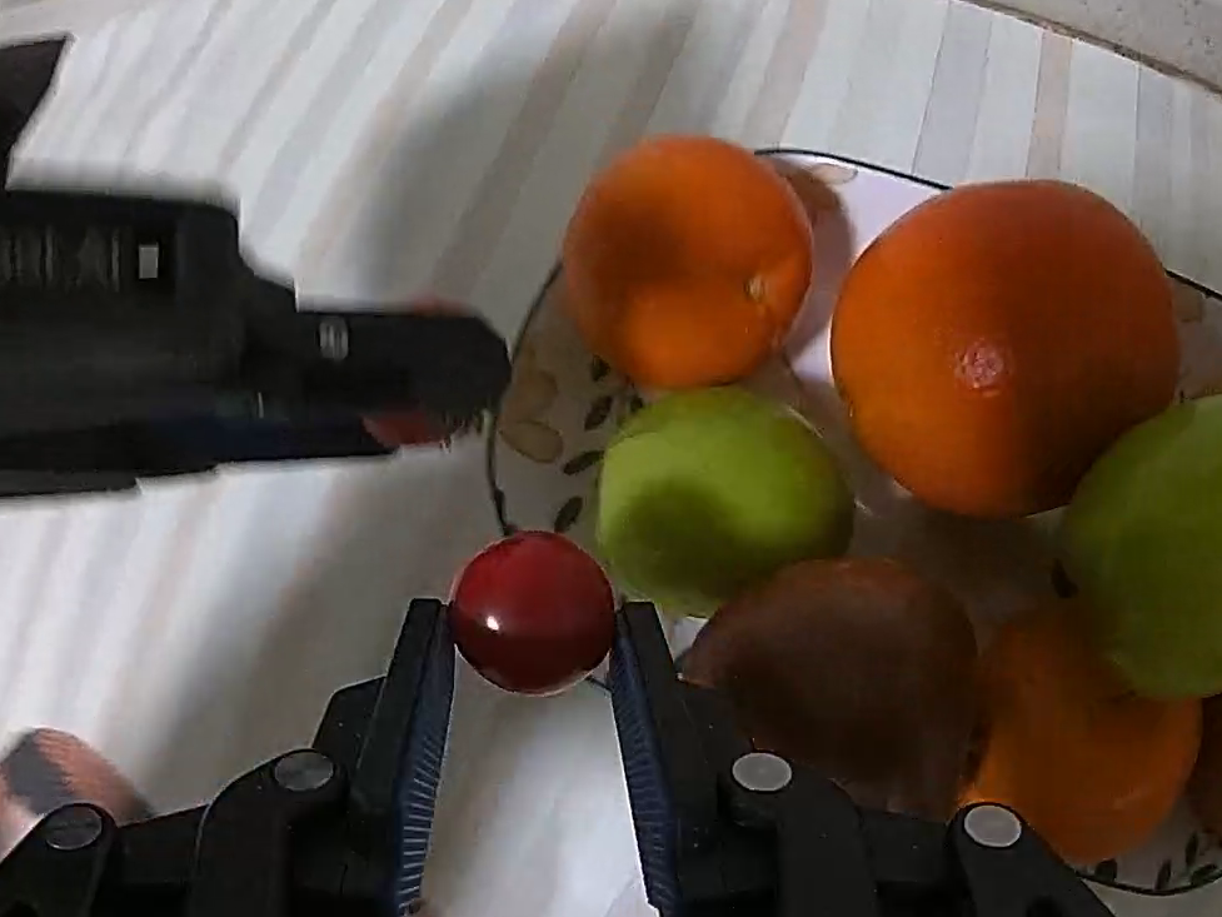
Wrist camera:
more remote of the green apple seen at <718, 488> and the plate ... The plate.
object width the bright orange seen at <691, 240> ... 5.9 centimeters.
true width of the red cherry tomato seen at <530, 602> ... 2.5 centimeters.
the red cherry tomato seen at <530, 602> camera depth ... 11.1 centimeters.
